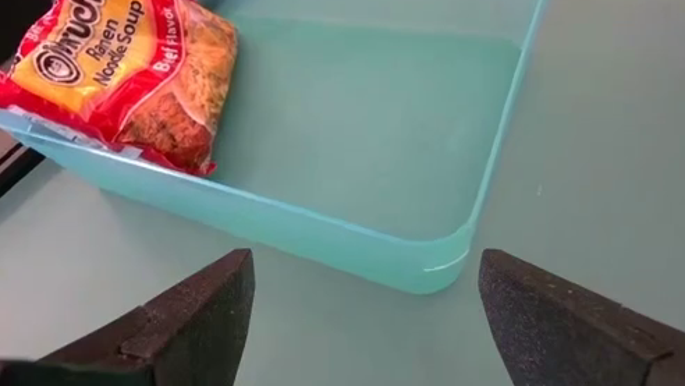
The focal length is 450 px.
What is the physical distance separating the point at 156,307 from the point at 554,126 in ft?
0.717

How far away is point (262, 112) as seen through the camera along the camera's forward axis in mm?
283

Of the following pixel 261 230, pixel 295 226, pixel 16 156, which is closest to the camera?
pixel 295 226

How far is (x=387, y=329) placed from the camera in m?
0.196

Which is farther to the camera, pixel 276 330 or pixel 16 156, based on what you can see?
pixel 16 156

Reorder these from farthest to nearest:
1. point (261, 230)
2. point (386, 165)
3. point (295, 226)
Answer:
point (386, 165) > point (261, 230) > point (295, 226)

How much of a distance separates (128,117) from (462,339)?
0.191 metres

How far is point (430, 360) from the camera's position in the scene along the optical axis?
186 mm

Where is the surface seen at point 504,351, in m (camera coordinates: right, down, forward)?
(0.034, 0.033, 0.096)

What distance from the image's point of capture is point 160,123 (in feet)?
0.774

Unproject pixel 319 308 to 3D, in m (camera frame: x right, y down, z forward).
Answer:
(-0.011, 0.053, 0.207)

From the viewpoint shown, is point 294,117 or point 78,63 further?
point 294,117

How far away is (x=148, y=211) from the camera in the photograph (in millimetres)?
256

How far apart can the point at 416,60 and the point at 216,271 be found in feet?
0.733

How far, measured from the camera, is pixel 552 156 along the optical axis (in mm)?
224

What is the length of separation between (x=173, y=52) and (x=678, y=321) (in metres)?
0.274

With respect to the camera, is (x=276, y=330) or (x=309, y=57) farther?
(x=309, y=57)

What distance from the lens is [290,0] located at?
0.335 meters

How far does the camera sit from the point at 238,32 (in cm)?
33.2

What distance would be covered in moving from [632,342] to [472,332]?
130 mm

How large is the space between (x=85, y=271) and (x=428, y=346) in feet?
0.616

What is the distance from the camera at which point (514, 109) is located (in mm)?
244

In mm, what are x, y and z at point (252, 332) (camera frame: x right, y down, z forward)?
(-42, 64, 207)
